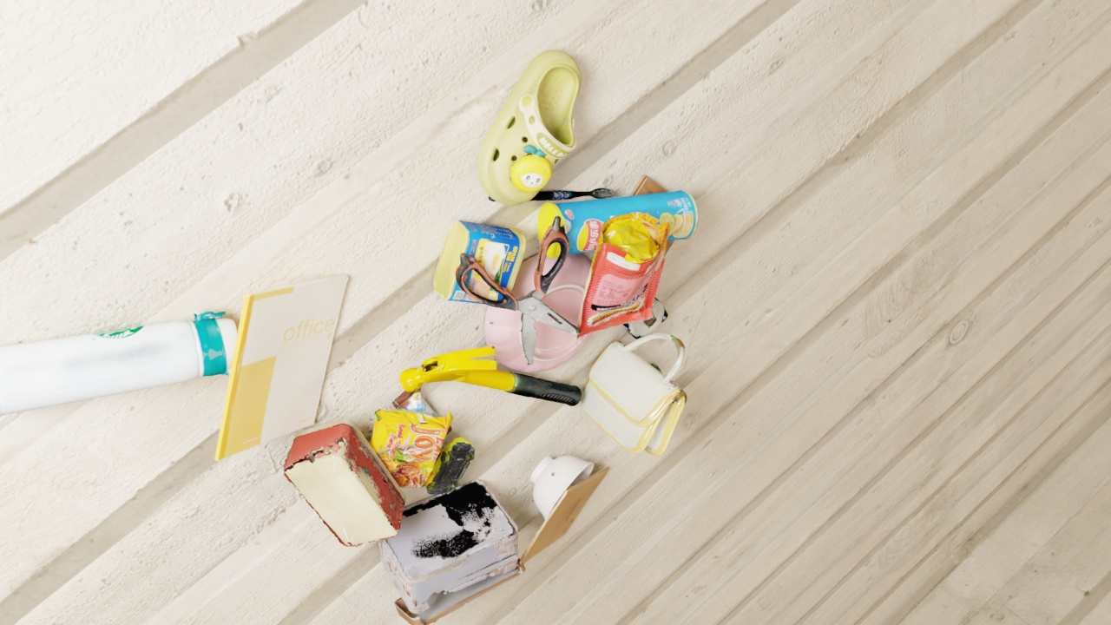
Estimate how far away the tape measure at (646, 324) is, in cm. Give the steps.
Edges: (629, 335), (664, 306)
True span across the view ≈ 6.9 cm
Span in pixels = √((664 - 629)² + (335 - 306)²) = 45 px
Focal length ≈ 800 px
Distance = focal length × true span / span in pixels = 800 × 6.9 / 45 = 122.7 cm
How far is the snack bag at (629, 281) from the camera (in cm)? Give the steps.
Edges: (636, 212), (627, 328)
True span across the view ≈ 15.3 cm
Span in pixels = √((636 - 627)² + (328 - 212)²) = 116 px
Distance = focal length × true span / span in pixels = 800 × 15.3 / 116 = 105.5 cm
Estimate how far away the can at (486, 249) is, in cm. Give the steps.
Edges: (438, 262), (522, 261)
True span across the view ≈ 10.4 cm
Span in pixels = √((522 - 438)² + (262 - 261)²) = 84 px
Distance = focal length × true span / span in pixels = 800 × 10.4 / 84 = 99.0 cm
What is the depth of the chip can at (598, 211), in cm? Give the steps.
Edges: (537, 231), (698, 215)
True span across the view ≈ 21.4 cm
Span in pixels = √((698 - 537)² + (231 - 215)²) = 162 px
Distance = focal length × true span / span in pixels = 800 × 21.4 / 162 = 105.7 cm
